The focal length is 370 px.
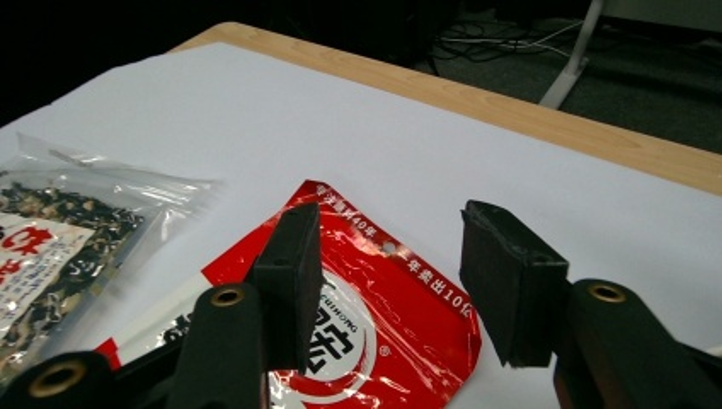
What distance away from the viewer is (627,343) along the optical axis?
55 mm

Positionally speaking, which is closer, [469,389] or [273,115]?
[469,389]

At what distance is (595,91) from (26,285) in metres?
1.729

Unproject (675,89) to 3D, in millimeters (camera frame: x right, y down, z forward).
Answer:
(1212, -448, 1410)

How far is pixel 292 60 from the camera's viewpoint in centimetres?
44.5

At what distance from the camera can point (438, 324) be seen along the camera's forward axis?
0.653 ft

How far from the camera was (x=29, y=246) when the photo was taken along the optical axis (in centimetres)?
24.7

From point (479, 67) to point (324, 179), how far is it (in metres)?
1.543

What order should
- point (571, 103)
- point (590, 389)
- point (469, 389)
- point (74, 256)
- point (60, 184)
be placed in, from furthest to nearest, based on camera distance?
point (571, 103) > point (60, 184) > point (74, 256) > point (469, 389) > point (590, 389)

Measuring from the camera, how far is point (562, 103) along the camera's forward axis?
1.393 meters

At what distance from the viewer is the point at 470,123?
12.54 inches

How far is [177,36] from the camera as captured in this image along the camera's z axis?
1084mm

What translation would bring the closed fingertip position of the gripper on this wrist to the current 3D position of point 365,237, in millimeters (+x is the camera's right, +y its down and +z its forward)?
(-5, 12, 124)

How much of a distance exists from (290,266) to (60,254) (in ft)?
0.832

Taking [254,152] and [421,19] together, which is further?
[421,19]

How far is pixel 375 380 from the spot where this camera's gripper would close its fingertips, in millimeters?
112

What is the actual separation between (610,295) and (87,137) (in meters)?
0.417

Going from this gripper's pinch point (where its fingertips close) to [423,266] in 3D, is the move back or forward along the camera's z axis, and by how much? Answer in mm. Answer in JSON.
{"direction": "forward", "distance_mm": 105}

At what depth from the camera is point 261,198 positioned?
0.917ft

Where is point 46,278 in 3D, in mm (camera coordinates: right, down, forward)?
(-197, 46, 231)

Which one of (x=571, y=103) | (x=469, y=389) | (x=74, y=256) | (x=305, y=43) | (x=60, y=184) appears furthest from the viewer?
(x=571, y=103)

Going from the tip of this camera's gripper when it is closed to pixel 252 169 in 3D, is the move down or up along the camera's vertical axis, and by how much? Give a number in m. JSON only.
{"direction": "up", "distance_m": 0.038}

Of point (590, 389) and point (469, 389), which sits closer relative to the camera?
point (590, 389)

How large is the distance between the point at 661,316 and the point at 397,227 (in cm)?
15.6

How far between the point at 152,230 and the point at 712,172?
0.426 metres

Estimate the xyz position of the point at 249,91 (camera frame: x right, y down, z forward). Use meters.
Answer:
(-0.113, -0.117, 0.377)

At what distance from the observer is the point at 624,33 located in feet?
5.476
